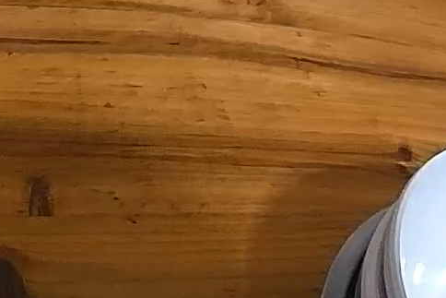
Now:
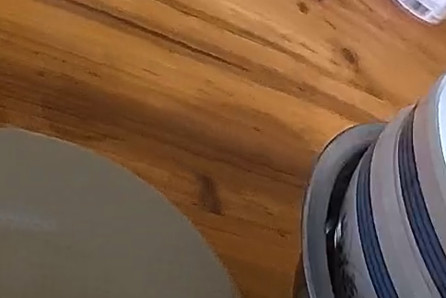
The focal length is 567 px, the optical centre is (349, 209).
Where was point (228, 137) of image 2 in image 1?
[70, 125]
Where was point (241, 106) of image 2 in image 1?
[91, 85]
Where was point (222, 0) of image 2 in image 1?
out of view
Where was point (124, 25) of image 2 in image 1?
out of view
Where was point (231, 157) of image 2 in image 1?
[71, 146]
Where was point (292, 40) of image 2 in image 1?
out of view
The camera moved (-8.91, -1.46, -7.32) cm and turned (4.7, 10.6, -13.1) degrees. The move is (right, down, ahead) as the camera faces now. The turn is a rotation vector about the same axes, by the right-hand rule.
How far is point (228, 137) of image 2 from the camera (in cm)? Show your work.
In image 1: (70, 125)
Lens distortion: too large to triangulate
Depth by eye: about 27.1 cm
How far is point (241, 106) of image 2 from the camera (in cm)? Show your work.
In image 1: (91, 85)
Lens distortion: too large to triangulate
Depth by eye: about 28.8 cm
